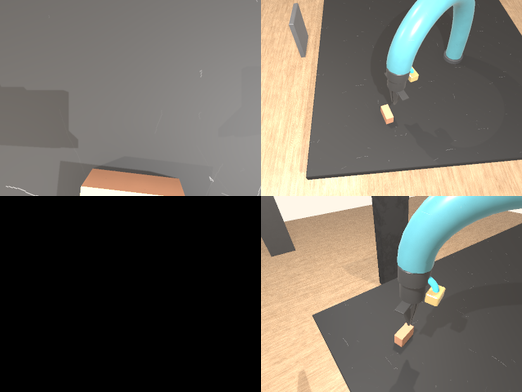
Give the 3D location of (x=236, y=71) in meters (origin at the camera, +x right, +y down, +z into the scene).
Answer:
(0.074, -0.019, 0.199)

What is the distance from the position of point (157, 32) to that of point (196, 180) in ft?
0.354

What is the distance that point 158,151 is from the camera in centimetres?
20.4

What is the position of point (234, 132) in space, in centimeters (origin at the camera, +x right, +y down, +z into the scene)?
(7.3, 2.4, 20.1)

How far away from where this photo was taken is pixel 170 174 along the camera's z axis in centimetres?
20.4

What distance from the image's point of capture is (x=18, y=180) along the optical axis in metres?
0.211

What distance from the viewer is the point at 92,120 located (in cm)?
20.6

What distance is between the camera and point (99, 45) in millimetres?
204

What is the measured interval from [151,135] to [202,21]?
0.284 feet

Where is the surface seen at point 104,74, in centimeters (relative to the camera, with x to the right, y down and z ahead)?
(-1.8, -1.6, 20.4)

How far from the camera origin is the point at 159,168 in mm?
205

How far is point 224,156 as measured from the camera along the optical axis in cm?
20.2

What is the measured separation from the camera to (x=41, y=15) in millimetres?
205

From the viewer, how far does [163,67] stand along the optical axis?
0.202 meters
